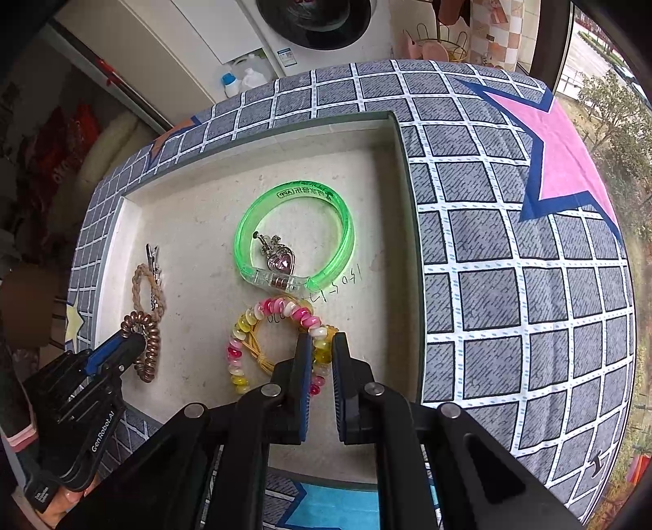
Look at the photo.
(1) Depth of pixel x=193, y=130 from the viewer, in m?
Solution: 0.237
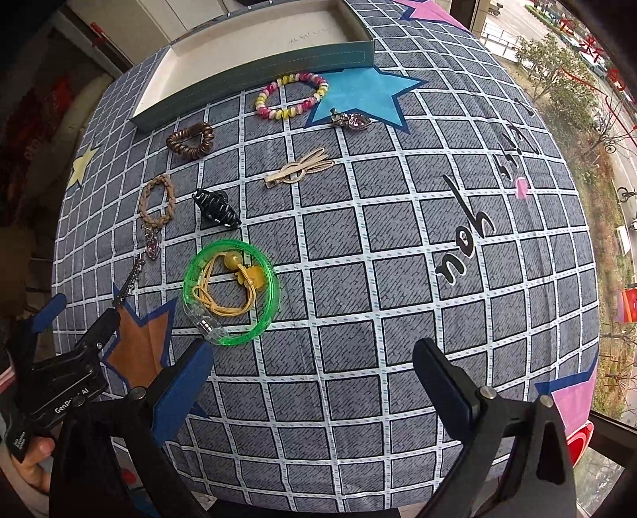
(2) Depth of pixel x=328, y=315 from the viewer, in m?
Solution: 0.161
